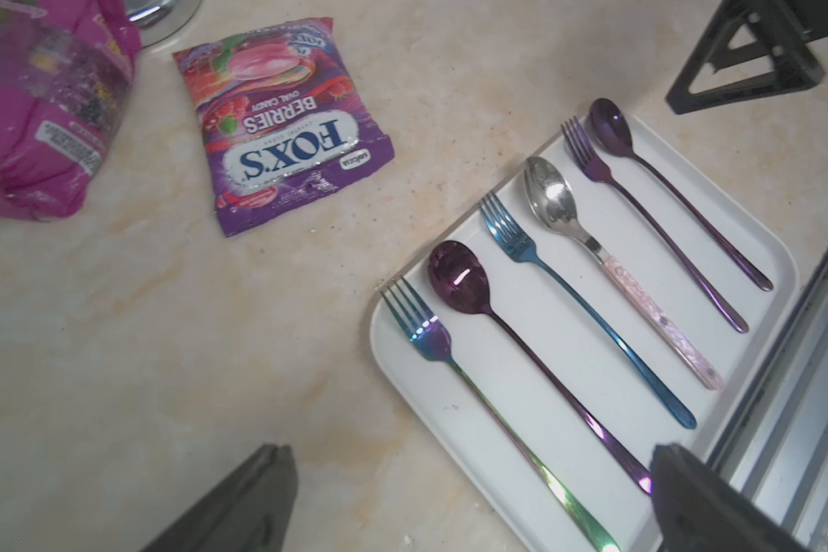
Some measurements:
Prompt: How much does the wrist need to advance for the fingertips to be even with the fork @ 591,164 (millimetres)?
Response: That'd be 253 mm.

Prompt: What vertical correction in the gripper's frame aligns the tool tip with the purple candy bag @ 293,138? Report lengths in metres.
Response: It's 0.02 m up.

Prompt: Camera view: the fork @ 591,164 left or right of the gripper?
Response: That's right.

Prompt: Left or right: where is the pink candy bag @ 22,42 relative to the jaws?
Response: Left, no doubt.

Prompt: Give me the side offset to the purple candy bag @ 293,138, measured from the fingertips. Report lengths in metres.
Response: My estimate is 0.11 m to the left.

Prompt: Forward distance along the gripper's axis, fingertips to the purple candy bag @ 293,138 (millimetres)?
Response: Approx. 206 mm.

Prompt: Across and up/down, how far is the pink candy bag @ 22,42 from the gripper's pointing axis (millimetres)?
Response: It's 256 mm to the left and 81 mm up in the gripper's frame.

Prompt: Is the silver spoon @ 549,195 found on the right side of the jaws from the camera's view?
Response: yep

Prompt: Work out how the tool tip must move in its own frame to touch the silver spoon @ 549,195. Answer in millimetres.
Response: The hand-frame displacement from the fingertips to the silver spoon @ 549,195 is 74 mm to the right, 21 mm down and 212 mm forward.

